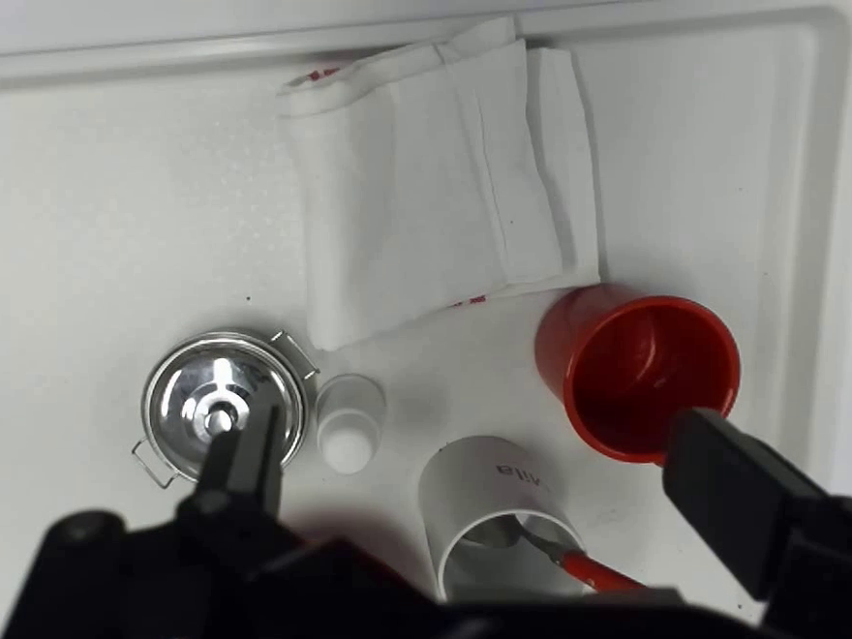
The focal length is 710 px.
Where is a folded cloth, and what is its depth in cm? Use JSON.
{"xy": [434, 194], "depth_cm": 39.6}
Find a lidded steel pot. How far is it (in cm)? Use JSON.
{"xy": [211, 387], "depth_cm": 41.7}
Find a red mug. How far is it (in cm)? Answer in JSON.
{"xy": [637, 379], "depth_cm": 44.5}
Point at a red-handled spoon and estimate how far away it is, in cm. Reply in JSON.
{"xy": [599, 572], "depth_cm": 36.7}
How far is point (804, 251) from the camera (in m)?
0.431
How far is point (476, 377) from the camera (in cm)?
45.8
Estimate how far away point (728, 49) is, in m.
0.404
